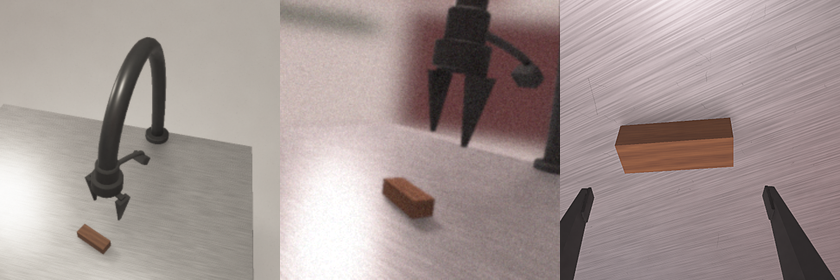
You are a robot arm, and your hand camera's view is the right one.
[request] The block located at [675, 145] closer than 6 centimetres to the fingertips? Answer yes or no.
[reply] No.
